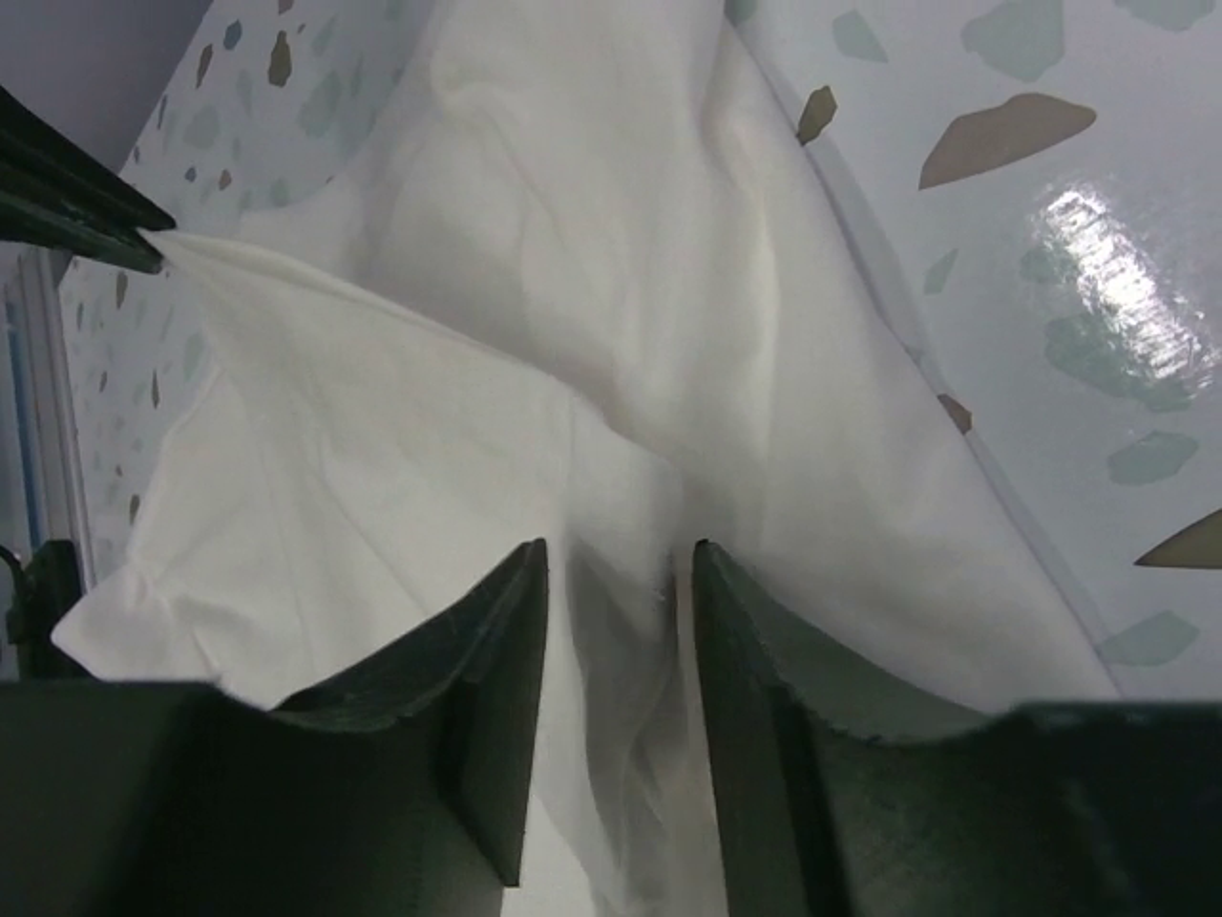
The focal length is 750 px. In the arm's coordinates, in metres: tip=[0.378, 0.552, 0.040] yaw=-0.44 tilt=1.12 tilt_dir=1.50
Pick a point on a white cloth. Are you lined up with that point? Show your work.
White cloth: at (579, 191)
Spot straight below the gripper: (639, 560)
Error right in the picture ≈ -0.017 m
Error up in the picture ≈ 0.086 m
Picture right, in the arm's axes = (cos(yaw), sin(yaw)) = (cos(-0.44), sin(-0.44)) = (0.905, -0.426)
Picture up, in the arm's axes = (-sin(yaw), cos(yaw)) = (0.426, 0.905)
Move = error right × picture right + error up × picture up = -0.017 × (0.905, -0.426) + 0.086 × (0.426, 0.905) = (0.021, 0.085) m
Target = tip + move = (0.378, 0.552) + (0.021, 0.085) = (0.399, 0.637) m
Distance to move = √(0.021² + 0.085²) = 0.088 m
Lined up (within 0.02 m)? 0.088 ≥ 0.02, so no
